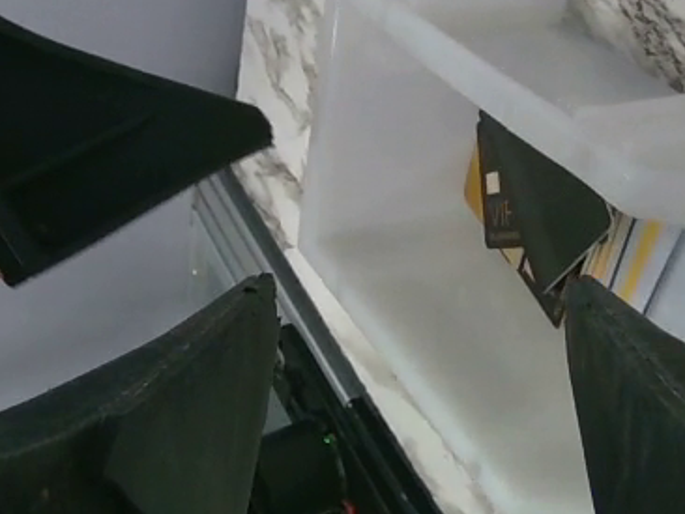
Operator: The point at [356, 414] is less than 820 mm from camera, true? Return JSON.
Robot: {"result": true}
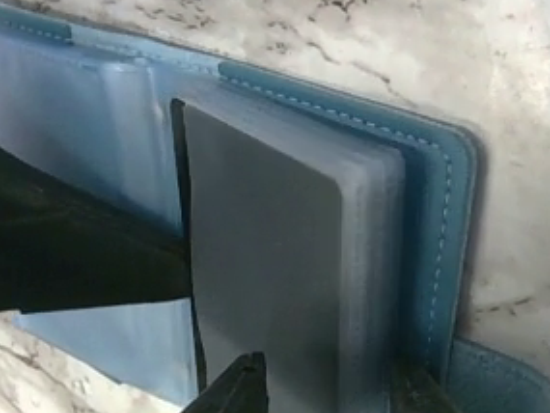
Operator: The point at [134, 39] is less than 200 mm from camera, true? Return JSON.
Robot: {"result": true}
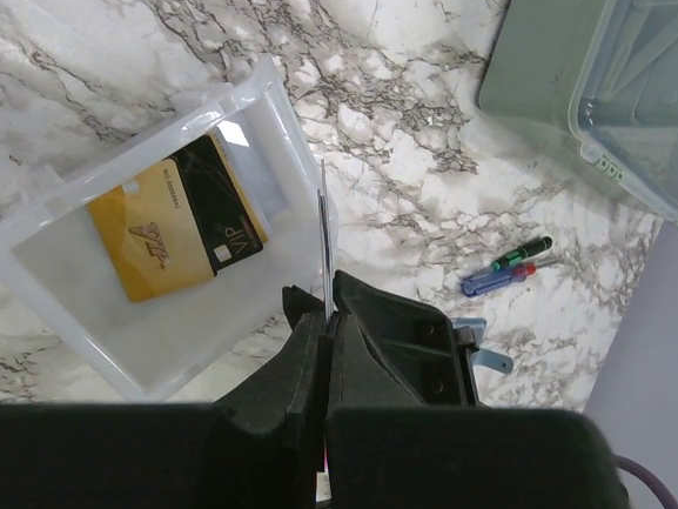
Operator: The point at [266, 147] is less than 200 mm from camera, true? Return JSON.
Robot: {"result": false}
